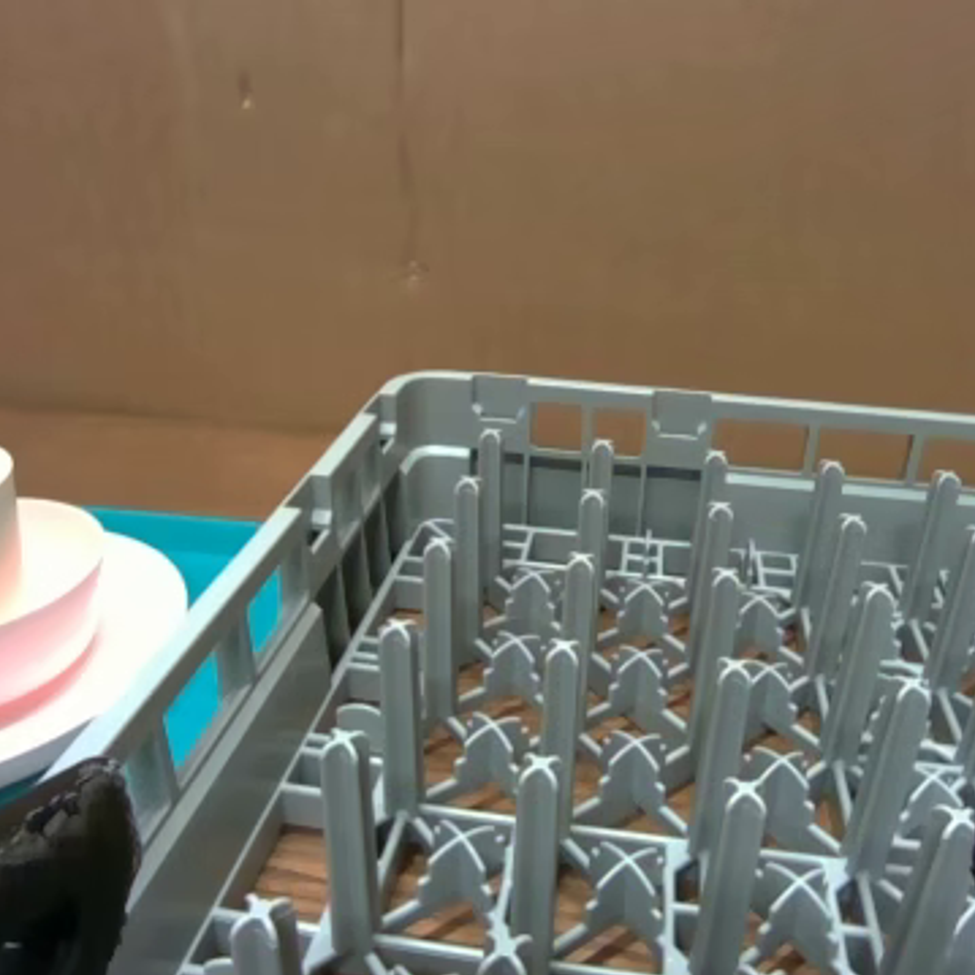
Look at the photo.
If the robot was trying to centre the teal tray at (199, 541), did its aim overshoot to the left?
no
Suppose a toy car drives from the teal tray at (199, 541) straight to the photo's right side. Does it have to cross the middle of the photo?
yes
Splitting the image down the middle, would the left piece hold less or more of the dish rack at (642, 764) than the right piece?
less
